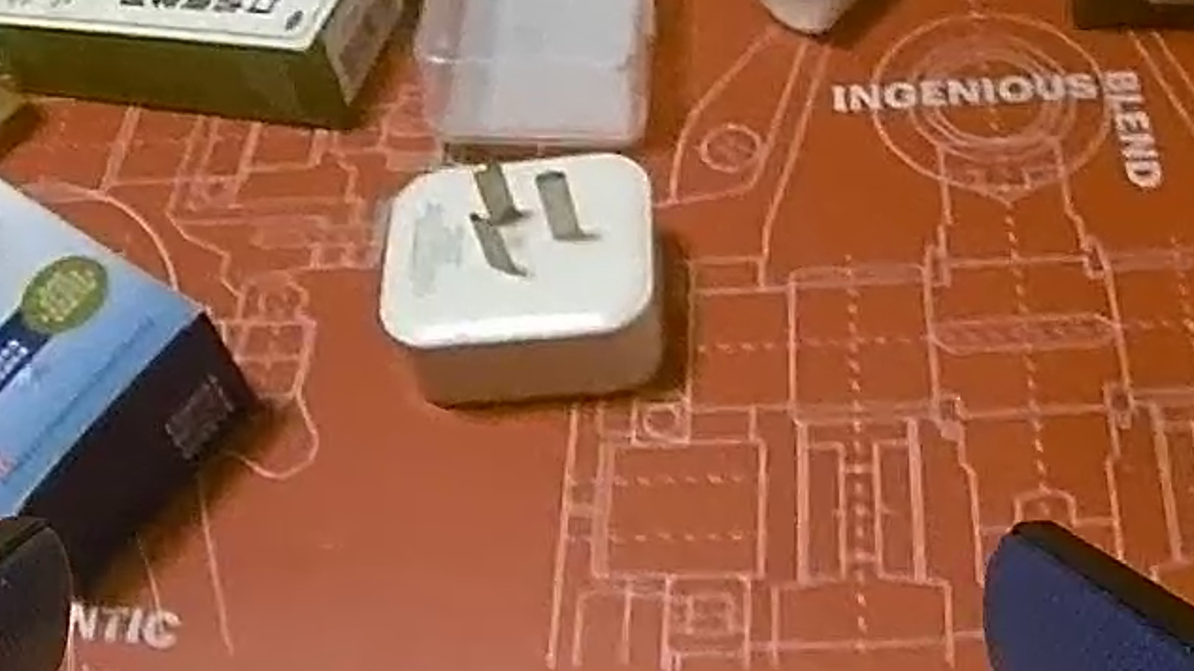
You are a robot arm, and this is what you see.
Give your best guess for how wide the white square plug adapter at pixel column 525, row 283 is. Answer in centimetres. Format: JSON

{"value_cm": 6.0}

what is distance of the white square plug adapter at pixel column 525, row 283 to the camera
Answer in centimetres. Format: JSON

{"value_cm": 29.6}

